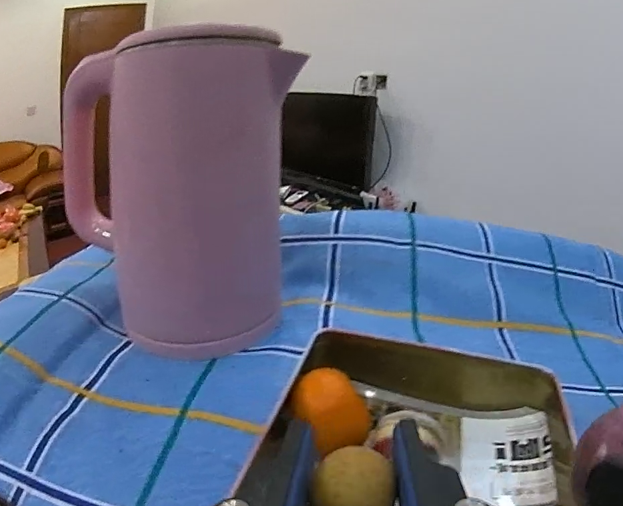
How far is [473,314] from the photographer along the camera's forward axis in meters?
0.345

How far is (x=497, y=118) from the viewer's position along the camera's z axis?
142.8 cm

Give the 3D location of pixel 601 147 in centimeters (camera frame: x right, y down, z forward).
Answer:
(99.2, -42.7, 114.2)

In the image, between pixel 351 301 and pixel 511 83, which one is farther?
pixel 511 83

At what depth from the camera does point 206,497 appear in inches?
6.70

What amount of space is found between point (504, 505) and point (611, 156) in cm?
142.7

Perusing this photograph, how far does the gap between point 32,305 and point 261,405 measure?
0.218 metres

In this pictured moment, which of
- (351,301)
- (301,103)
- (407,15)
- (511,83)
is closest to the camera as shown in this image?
(351,301)

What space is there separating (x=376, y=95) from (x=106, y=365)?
1830 millimetres

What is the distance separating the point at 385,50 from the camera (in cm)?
174.4

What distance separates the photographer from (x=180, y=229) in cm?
26.0

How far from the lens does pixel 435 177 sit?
1702mm

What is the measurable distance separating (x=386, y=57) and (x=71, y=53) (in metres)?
3.271

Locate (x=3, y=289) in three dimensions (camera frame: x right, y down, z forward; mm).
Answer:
(-1023, 58, 1065)

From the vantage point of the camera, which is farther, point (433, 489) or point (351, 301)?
point (351, 301)

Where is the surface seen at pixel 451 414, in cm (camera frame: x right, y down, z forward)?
(8.9, 10.1, 23.4)

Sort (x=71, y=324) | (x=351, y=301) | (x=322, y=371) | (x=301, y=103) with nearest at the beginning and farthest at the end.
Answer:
(x=322, y=371)
(x=71, y=324)
(x=351, y=301)
(x=301, y=103)

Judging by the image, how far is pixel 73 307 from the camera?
30.1cm

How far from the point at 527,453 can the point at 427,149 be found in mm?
1657

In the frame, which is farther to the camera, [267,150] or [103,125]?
[103,125]

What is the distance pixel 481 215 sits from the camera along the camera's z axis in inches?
61.81

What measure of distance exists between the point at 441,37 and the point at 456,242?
59.52 inches

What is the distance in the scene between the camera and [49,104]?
3231mm
